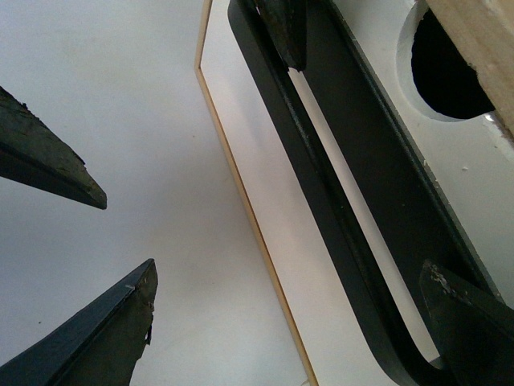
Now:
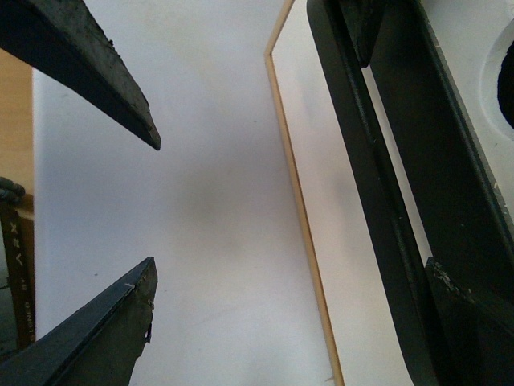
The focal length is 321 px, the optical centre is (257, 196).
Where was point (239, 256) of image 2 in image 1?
[195, 274]
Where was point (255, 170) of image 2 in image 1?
[200, 184]
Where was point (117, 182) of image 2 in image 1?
[53, 219]
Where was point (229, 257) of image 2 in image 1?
[184, 277]
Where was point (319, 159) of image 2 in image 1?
[258, 164]
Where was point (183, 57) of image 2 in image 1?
[109, 81]
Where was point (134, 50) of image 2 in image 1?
[55, 80]
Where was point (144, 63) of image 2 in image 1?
[67, 92]
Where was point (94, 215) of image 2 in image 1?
[30, 259]
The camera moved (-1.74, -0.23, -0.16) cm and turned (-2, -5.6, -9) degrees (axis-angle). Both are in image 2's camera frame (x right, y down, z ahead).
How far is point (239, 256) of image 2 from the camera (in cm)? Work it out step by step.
In image 1: (195, 274)
Lens distortion: small
With the camera's turn undone = (195, 274) rotated by (2, 5.6, 9) degrees = (217, 253)
Shift in x = 217 − 239 = -22 px
Pixels from centre = 217 − 257 = -40 px
Depth = (focal length × move right − pixels from centre × move ahead) ÷ shift = (321 × (-1.74) − (-40) × (-0.16)) ÷ (-22) = (-558.54 − 6.4) ÷ (-22) = -564.94 ÷ (-22) = 25.7 cm
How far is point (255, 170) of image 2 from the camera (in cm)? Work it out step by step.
In image 1: (200, 184)
Lens distortion: small
With the camera's turn undone = (200, 184) rotated by (2, 5.6, 9) degrees = (235, 167)
Shift in x = 235 − 255 = -20 px
Pixels from centre = 235 − 257 = -22 px
Depth = (focal length × move right − pixels from centre × move ahead) ÷ shift = (321 × (-1.74) − (-22) × (-0.16)) ÷ (-20) = (-558.54 − 3.52) ÷ (-20) = -562.06 ÷ (-20) = 28.1 cm
